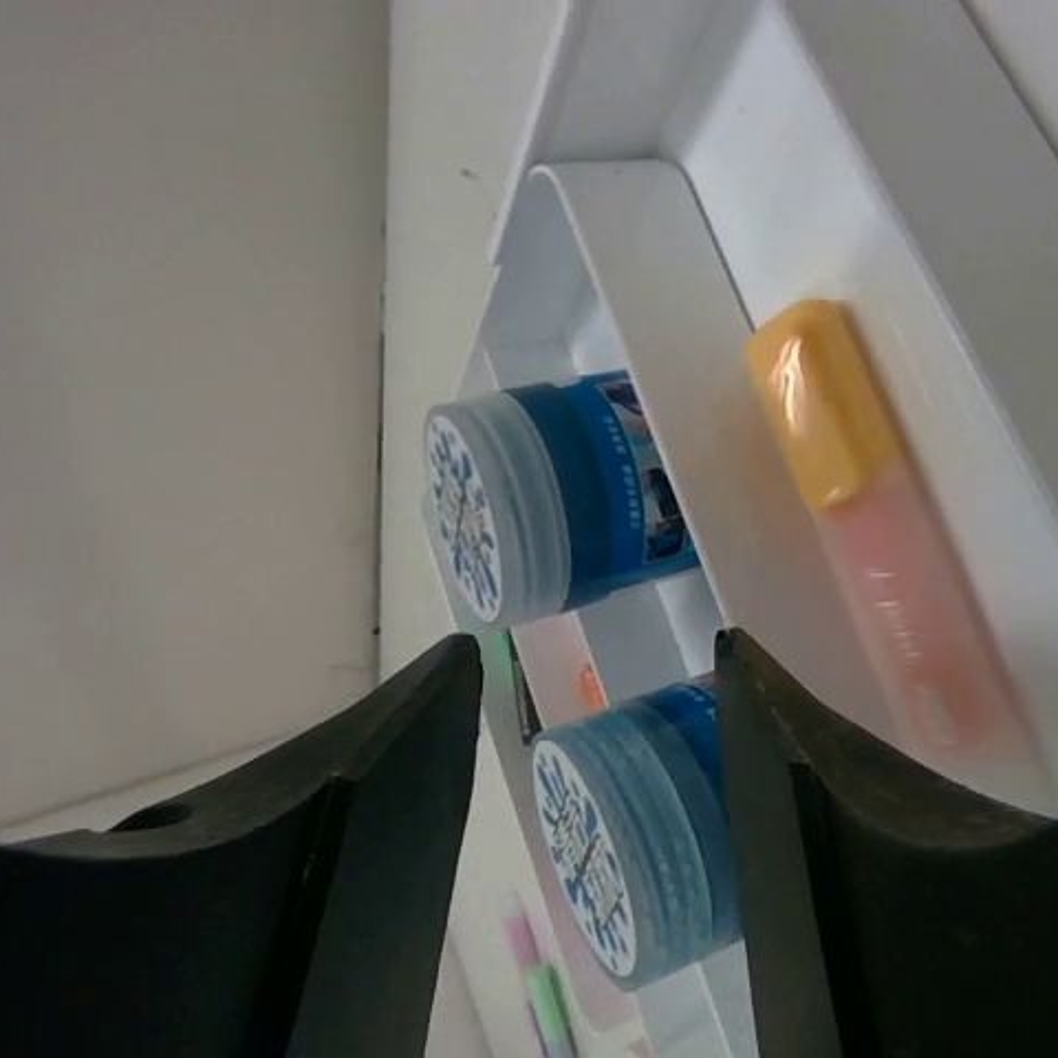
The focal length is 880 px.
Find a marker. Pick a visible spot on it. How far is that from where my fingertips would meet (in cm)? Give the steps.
Where the fingertips would meet: at (597, 648), depth ≈ 14.9 cm
Marker: at (878, 519), depth ≈ 19.2 cm
Forward = object depth - fingertip depth = 19.2 - 14.9 = 4.3 cm
Right of the fingertips ≈ 6.0 cm
Down from the fingertips ≈ -2.3 cm
Straight-line distance = √(forward² + right² + down²) = √(4.3² + 6.0² + (-2.3)²) = 7.7 cm
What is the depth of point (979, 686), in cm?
17.9
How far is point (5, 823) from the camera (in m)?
0.913
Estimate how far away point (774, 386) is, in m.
0.192
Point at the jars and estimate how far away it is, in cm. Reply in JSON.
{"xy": [547, 519], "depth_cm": 21.4}
